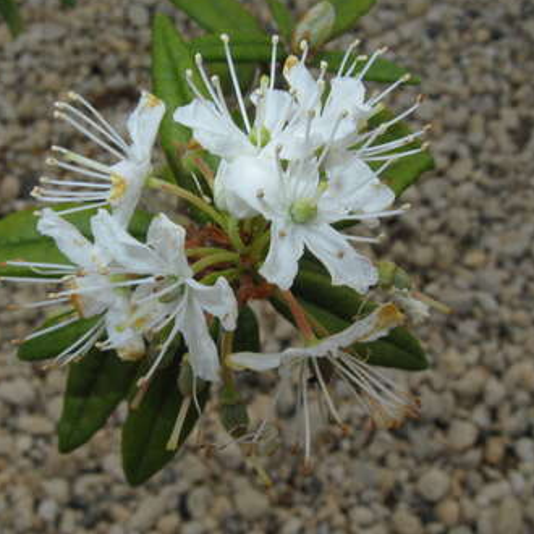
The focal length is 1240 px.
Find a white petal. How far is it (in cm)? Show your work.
Pixel: (351, 334)
Opposite edges: (283, 361), (402, 314)
Apparent span = sqrt((402 - 283)**2 + (361 - 314)**2) = 128 px
Real span ~ 1.4 cm
Depth = focal length * real span / apparent span = 1240 * 1.4 / 128 = 13.6 cm
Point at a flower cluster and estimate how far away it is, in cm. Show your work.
Pixel: (233, 230)
Opposite edges: (7, 262), (405, 207)
Apparent span = sqrt((405 - 7)**2 + (262 - 207)**2) = 402 px
Real span ~ 4.8 cm
Depth = focal length * real span / apparent span = 1240 * 4.8 / 402 = 14.8 cm
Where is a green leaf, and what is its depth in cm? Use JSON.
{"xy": [7, 246], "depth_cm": 16.6}
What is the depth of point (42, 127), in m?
0.296
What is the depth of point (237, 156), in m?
0.144
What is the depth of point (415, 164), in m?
0.174
